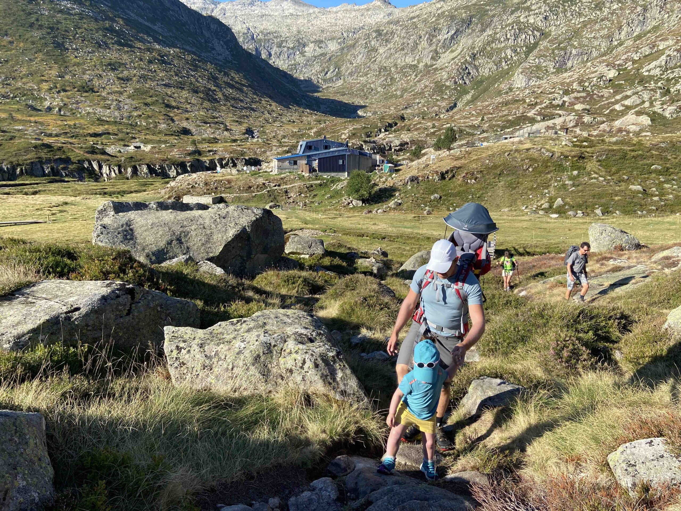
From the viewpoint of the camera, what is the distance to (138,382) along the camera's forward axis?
199 inches

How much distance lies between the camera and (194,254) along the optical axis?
13.8 m

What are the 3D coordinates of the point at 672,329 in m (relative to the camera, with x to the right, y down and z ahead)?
(6.94, 1.54, 7.37)

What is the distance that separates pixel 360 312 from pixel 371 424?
606 cm

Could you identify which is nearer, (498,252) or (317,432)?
(317,432)

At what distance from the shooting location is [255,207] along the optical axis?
55.6 ft

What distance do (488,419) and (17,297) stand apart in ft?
25.2

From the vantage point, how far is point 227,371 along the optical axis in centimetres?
529

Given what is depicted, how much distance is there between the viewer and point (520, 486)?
3492 millimetres

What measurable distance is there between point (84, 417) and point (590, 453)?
17.4 feet

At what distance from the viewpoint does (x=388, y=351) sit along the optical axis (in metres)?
5.27

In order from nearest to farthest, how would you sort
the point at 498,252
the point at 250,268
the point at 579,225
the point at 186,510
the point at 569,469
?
the point at 186,510, the point at 569,469, the point at 250,268, the point at 498,252, the point at 579,225

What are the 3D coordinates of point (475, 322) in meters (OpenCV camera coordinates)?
(1.72, 0.86, 4.47)

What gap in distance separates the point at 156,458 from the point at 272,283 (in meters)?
10.6

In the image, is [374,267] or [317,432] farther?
[374,267]

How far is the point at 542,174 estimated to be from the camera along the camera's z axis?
6406 centimetres

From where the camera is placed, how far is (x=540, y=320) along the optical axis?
872 centimetres

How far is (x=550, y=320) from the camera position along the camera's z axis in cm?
859

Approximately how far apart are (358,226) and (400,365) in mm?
46162

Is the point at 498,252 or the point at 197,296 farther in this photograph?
the point at 498,252

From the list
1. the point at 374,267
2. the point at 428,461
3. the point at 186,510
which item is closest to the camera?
the point at 186,510

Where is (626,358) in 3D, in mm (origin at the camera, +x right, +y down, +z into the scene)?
(5815, 2099, 7176)

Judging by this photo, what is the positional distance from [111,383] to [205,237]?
396 inches
